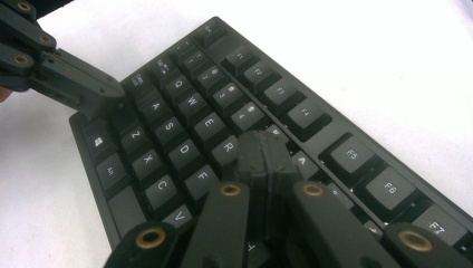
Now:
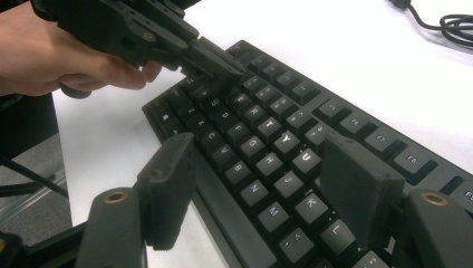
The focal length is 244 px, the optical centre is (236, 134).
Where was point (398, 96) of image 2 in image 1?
[445, 125]
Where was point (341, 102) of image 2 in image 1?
[366, 142]
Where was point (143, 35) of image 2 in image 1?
out of view
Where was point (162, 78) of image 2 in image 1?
[105, 68]
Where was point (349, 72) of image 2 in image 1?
[370, 76]
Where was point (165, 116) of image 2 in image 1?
[98, 141]
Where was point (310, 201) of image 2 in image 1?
out of view
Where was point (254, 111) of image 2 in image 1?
[229, 146]
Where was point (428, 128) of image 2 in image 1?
out of view
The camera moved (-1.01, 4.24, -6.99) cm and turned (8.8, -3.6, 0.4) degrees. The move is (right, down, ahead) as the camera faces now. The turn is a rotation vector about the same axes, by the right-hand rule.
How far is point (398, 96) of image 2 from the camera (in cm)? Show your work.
Same point in image 1: (445, 125)
Lens distortion: small
Without the rotation = (445, 125) rotated by (-8.8, 3.6, -0.4) degrees = (475, 162)
Disparity in x = 475 - 398 = 77 px
Pixels from centre = 475 - 236 = 239 px
Depth = (focal length * move right - pixels from centre * move ahead) / disparity = (244 * (-1.01) - 239 * (-6.99)) / 77 = (-246.44 - (-1670.61)) / 77 = 1424.17 / 77 = 18.5 cm
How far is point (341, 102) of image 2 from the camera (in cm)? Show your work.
Same point in image 1: (366, 142)
Lens distortion: small
Without the rotation = (366, 142) rotated by (-8.8, 3.6, -0.4) degrees = (389, 180)
Disparity in y = 180 - 102 = 78 px
Pixels from centre = 180 - 134 = 46 px
Depth = (focal length * move down - pixels from centre * move ahead) / disparity = (244 * 4.24 - 46 * (-6.99)) / 78 = (1034.56 - (-321.54)) / 78 = 1356.1 / 78 = 17.4 cm
